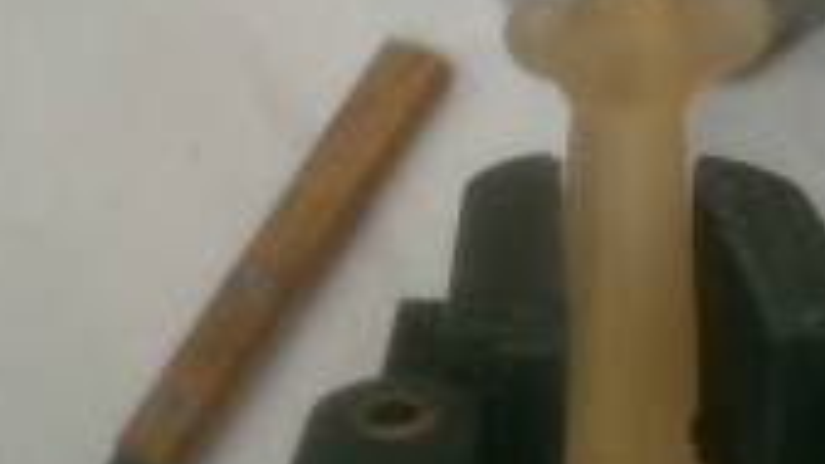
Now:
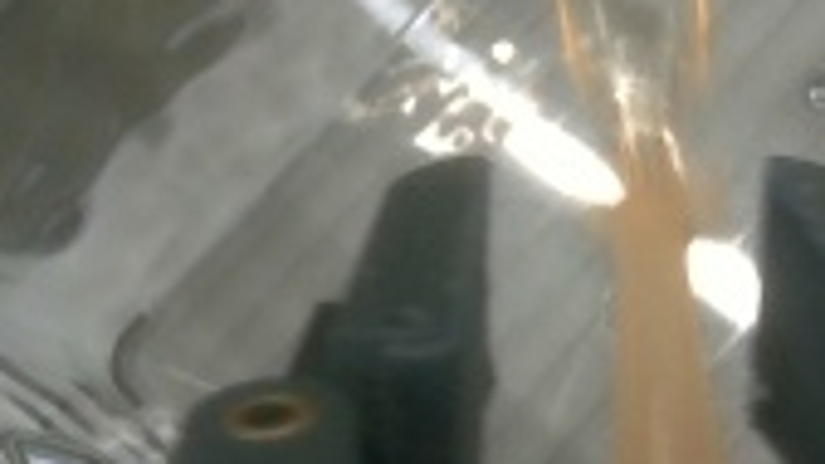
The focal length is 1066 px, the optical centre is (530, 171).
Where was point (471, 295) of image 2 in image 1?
on the gripper
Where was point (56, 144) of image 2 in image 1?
out of view
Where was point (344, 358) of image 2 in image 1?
on the gripper
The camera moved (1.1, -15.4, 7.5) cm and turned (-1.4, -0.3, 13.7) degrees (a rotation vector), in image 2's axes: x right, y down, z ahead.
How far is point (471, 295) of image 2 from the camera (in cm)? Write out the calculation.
Same point in image 1: it moves with the camera, so can't triangulate
Depth by eye ≈ 8.4 cm
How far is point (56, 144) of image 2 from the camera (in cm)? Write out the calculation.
Same point in image 1: out of view, so can't triangulate
Depth by eye ≈ 16.3 cm
